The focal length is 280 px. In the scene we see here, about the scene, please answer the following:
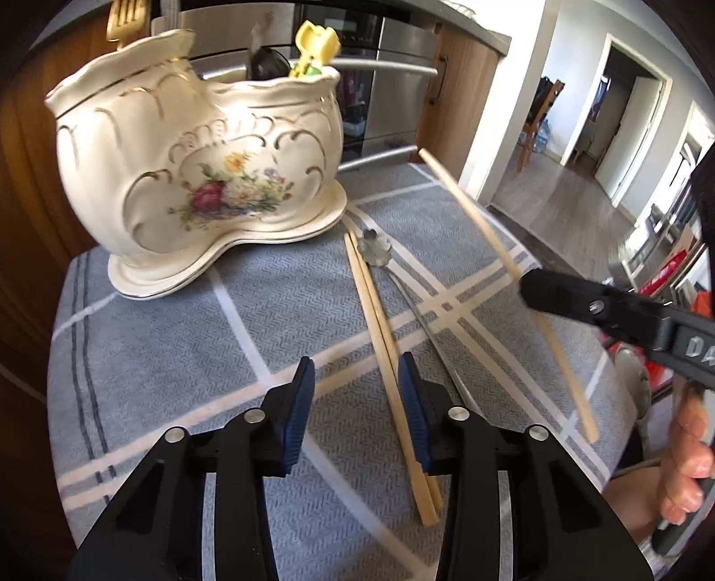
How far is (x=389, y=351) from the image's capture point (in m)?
0.152

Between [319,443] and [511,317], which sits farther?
[511,317]

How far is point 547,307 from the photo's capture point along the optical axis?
10.3 cm

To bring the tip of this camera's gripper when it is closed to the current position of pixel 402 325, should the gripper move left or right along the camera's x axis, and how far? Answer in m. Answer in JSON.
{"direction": "right", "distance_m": 0.027}

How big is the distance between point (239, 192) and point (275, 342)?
85 mm

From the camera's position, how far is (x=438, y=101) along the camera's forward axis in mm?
575

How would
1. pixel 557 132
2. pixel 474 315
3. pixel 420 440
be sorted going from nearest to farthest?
pixel 420 440 → pixel 474 315 → pixel 557 132

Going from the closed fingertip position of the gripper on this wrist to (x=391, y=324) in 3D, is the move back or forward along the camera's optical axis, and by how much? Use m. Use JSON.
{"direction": "forward", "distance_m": 0.034}

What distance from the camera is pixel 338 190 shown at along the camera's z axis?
20.3 cm

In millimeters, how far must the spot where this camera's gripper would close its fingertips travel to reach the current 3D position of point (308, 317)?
47

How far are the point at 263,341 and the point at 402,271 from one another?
4.12 inches

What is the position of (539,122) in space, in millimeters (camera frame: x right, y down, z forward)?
(1377, -1309, 1437)

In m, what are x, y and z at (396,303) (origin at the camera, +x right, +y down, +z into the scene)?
(0.025, 0.005, 0.174)

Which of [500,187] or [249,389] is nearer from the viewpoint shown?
[249,389]

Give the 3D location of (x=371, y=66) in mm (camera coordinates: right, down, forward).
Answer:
(23, -383, 343)

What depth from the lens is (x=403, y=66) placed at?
0.382 meters

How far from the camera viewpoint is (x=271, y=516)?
0.091m

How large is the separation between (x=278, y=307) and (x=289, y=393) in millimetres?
81

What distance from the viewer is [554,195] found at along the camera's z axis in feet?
5.300

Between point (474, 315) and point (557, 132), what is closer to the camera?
point (474, 315)

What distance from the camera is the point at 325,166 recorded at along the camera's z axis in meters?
0.143

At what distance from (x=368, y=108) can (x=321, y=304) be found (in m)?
0.490

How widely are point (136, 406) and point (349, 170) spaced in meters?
0.510

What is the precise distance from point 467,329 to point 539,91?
2.134 meters

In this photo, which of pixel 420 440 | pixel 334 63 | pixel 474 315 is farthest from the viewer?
pixel 334 63

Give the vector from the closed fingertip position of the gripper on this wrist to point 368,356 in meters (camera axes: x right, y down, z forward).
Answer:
(0.006, -0.001, 0.020)

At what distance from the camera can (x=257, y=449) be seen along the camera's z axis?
6.6 centimetres
